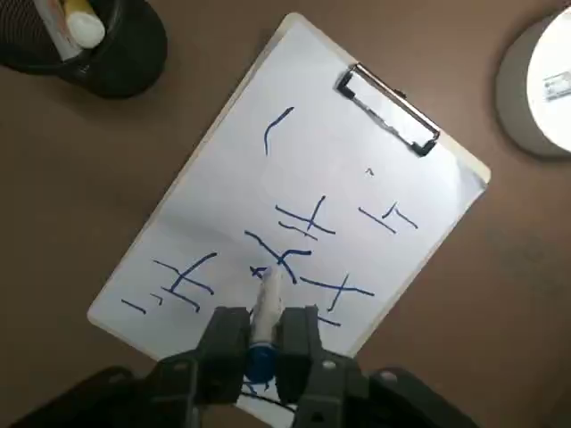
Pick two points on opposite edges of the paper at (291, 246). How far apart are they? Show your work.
Real size: about 21.7 cm
Edges: (189, 166), (381, 317)
Apparent size = sqrt((381 - 189)^2 + (317 - 166)^2) = 244 px
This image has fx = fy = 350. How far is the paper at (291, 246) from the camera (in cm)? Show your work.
Distance = focal length * real size / apparent size = 350 * 21.7 / 244 = 31.1 cm
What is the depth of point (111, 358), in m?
0.305
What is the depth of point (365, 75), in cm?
27.9
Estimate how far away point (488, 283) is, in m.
0.322
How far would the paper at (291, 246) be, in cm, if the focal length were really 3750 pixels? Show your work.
Distance = focal length * real size / apparent size = 3750 * 21.7 / 244 = 333.5 cm
